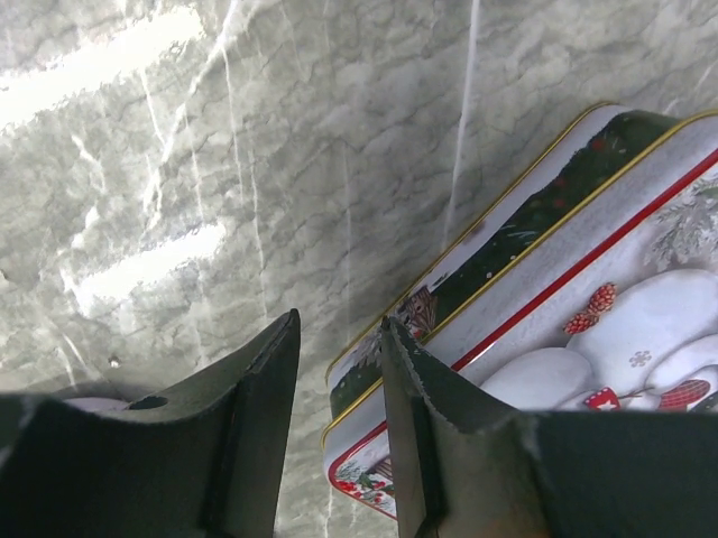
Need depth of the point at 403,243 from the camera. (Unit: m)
0.176
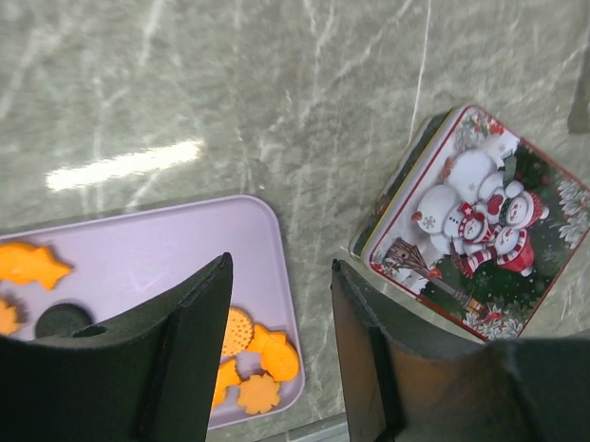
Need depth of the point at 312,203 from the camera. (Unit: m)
0.364
